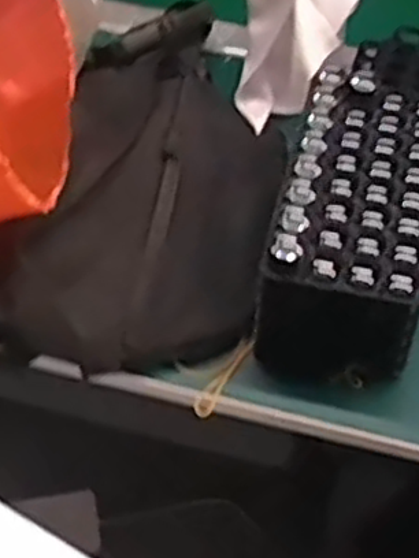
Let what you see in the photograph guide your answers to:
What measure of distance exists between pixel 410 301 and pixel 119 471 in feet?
2.739

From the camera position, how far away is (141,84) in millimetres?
754

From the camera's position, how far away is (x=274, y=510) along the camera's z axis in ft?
4.208

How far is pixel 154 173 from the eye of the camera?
0.679m

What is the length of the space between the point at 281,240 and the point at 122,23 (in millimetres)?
372

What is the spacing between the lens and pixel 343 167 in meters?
0.594

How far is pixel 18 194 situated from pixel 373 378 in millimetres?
252

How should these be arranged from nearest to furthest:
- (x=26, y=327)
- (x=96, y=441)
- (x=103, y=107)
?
(x=26, y=327) < (x=103, y=107) < (x=96, y=441)

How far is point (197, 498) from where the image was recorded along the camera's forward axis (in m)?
1.296

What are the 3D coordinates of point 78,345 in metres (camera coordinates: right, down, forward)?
(-0.082, 0.042, 0.584)

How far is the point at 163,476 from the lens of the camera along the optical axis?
1.294 metres

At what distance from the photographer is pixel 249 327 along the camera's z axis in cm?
59.5

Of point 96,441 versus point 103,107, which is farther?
point 96,441

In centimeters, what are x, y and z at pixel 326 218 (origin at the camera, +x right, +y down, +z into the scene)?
(7.3, -3.8, 56.4)

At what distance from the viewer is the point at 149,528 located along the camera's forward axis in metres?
1.293

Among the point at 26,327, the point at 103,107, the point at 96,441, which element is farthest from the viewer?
the point at 96,441

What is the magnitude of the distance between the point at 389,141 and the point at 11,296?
0.269 metres

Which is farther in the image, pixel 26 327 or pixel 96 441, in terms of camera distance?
pixel 96 441

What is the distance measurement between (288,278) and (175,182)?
0.174m

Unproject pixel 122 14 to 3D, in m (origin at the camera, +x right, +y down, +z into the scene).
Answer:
(-0.077, -0.236, 0.812)

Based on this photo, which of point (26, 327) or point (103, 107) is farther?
point (103, 107)

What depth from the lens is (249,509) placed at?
1.291m

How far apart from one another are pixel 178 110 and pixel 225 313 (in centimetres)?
18.5
